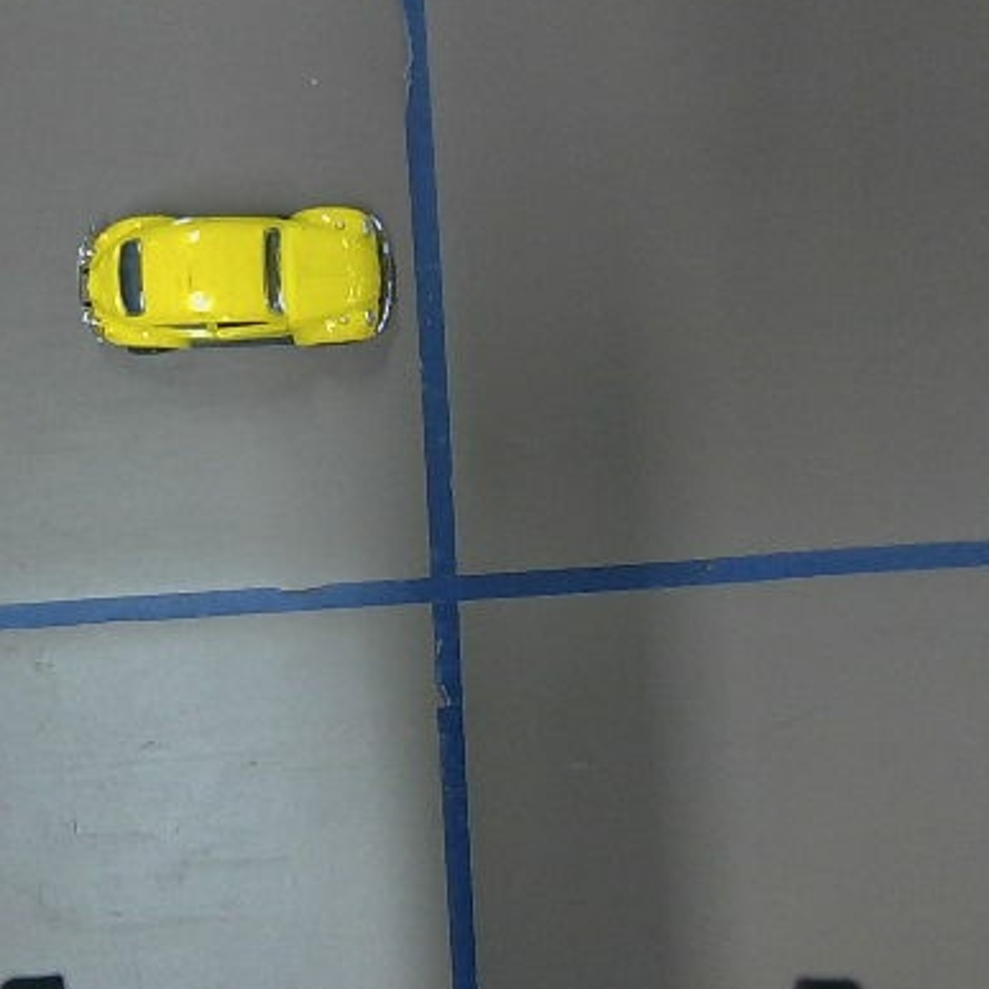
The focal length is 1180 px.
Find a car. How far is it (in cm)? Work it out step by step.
Position in the image: (307, 277)
Endpoints: (79, 286), (391, 272)
Size in the image = sqrt((391 - 79)^2 + (286 - 272)^2) = 312 px
Physical size: about 11.2 cm
Distance = focal length * physical size / size in the image = 1180 * 11.2 / 312 = 42.4 cm
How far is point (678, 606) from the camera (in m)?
0.457
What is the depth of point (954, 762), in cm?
46.3
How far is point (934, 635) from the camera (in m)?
0.456
